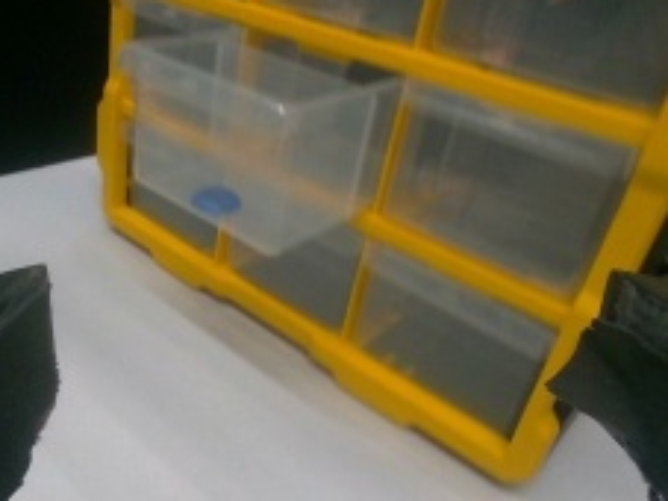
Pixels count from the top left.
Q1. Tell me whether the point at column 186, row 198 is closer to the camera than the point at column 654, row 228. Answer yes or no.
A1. no

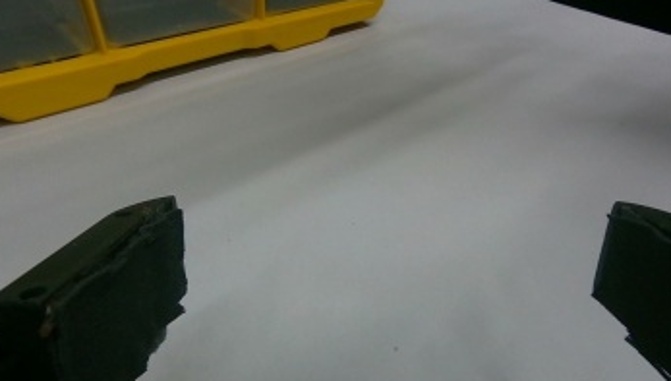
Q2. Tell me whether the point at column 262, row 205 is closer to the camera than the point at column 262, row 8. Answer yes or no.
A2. yes

